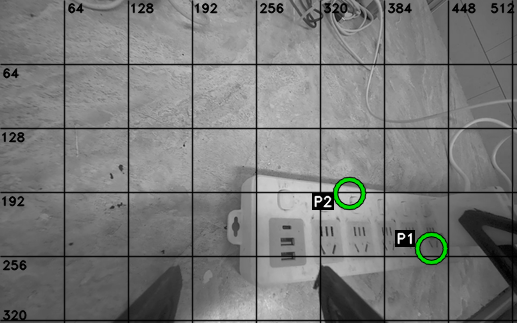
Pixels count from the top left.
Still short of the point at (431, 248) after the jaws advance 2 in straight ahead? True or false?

True

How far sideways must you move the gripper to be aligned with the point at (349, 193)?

Right by 4.1 in

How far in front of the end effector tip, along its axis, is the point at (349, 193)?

3.7 in

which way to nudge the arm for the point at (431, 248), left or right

Right

